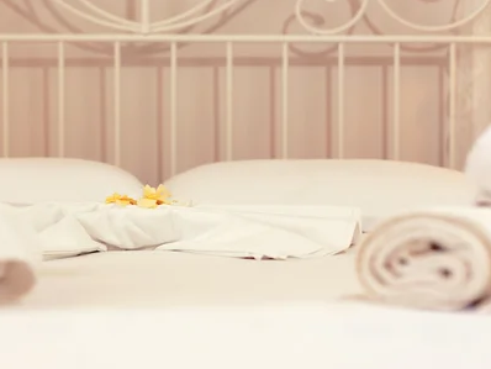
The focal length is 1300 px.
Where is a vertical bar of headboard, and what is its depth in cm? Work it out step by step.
Position in the image: (452, 106)
Opposite edges: (452, 168), (453, 43)
Size in the image = sqrt((453 - 452)**2 + (168 - 43)**2) = 125 px
Real size ~ 30.2 cm
Depth = focal length * real size / size in the image = 1300 * 30.2 / 125 = 314.1 cm
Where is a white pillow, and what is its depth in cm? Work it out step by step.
Position in the image: (326, 184)
Opposite edges: (165, 182), (471, 189)
Size in the image = sqrt((471 - 165)**2 + (189 - 182)**2) = 306 px
Real size ~ 63.3 cm
Depth = focal length * real size / size in the image = 1300 * 63.3 / 306 = 268.9 cm
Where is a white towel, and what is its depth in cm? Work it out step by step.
Position in the image: (191, 228)
Opposite edges: (14, 223), (359, 231)
Size in the image = sqrt((359 - 14)**2 + (231 - 223)**2) = 345 px
Real size ~ 62.8 cm
Depth = focal length * real size / size in the image = 1300 * 62.8 / 345 = 236.6 cm
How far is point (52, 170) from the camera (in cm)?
275.6
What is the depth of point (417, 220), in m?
1.68
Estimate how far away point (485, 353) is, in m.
1.63
